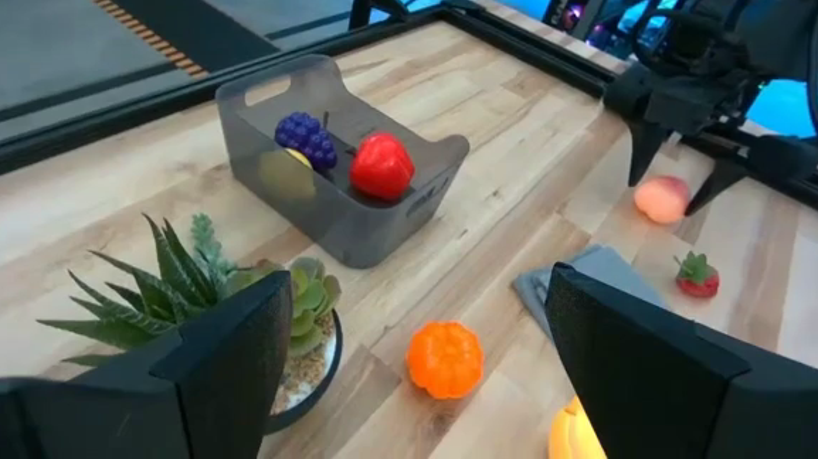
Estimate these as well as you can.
Measured along the approach axis, the fingertips are short of the grey cloth at (598, 261) by 28.2 centimeters.
The lateral correction needed for the grey cloth at (598, 261) is to the right.
The Euclidean distance from the gripper fingertips to the red fruit at (699, 276) is 41.9 centimeters.
